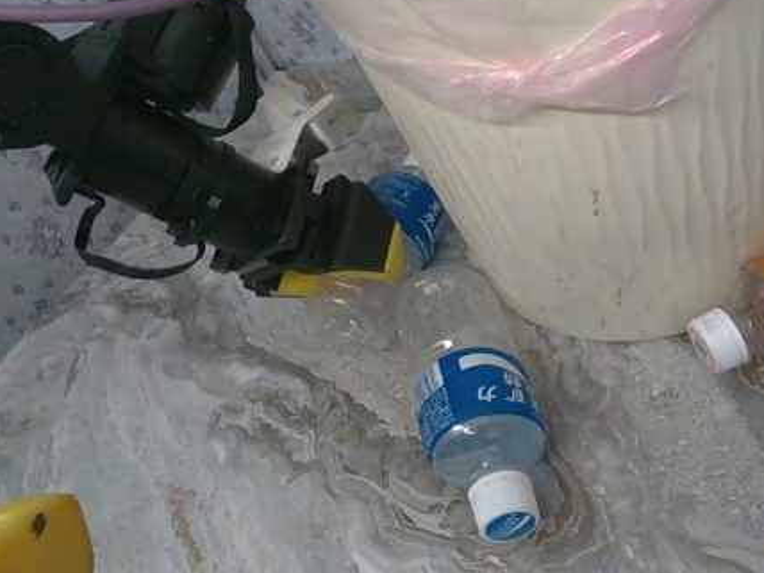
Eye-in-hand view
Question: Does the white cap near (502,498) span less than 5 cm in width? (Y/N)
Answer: Y.

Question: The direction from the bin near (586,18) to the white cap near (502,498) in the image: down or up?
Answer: Down.

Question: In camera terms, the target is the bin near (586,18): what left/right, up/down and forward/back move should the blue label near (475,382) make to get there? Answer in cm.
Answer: 3.1 cm to the right; 14.7 cm up; 10.8 cm back.

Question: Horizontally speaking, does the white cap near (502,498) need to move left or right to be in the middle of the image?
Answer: Left.

